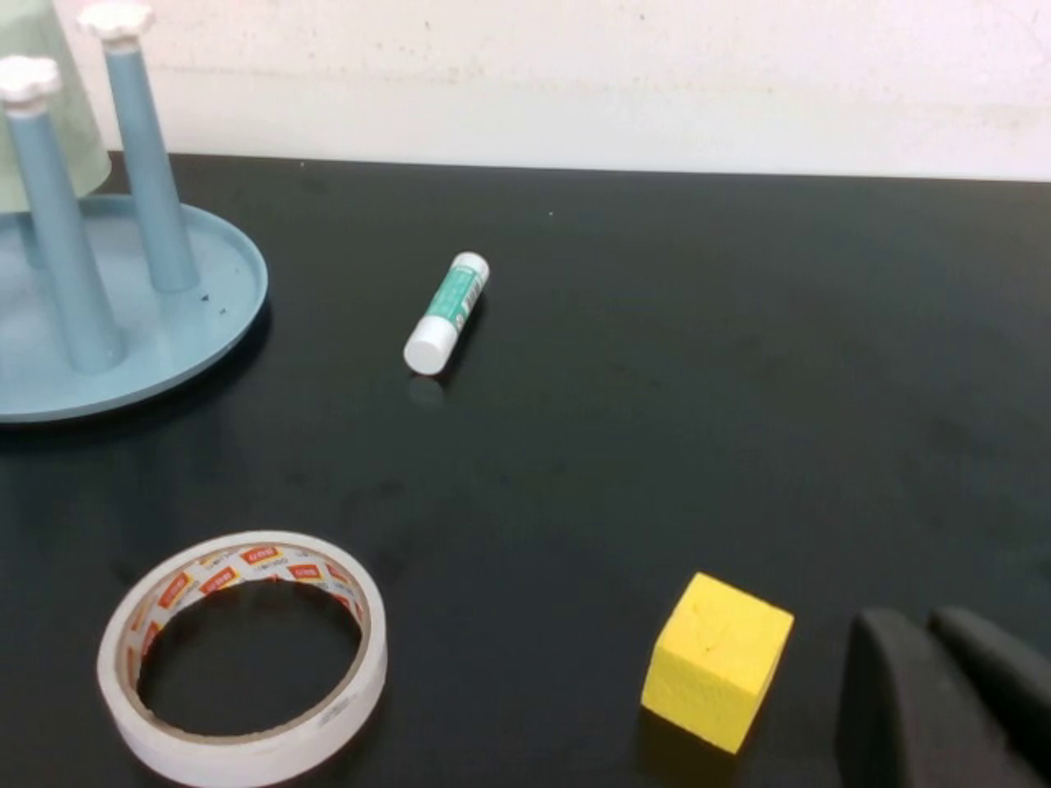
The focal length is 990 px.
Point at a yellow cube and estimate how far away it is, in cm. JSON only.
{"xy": [716, 660], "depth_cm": 31.6}
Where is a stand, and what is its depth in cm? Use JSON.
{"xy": [224, 304], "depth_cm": 50.5}
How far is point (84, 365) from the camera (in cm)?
45.9
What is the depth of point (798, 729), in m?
0.34
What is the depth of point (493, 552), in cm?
39.6
